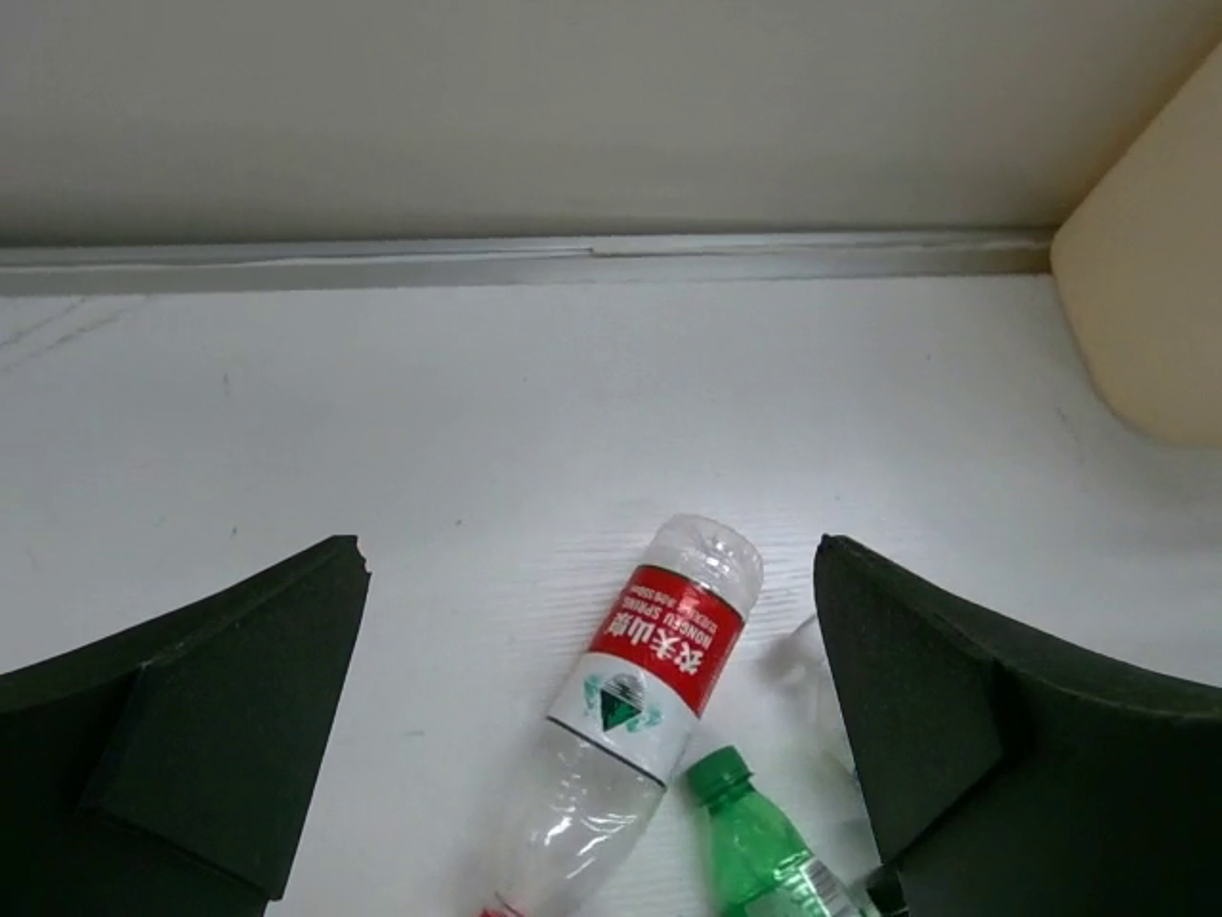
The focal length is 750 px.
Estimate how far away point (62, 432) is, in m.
0.412
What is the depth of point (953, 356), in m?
0.515
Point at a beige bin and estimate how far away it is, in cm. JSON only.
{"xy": [1138, 249], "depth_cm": 47.1}
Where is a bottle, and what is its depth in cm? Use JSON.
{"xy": [625, 711], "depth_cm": 34.1}
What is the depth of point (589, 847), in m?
0.362
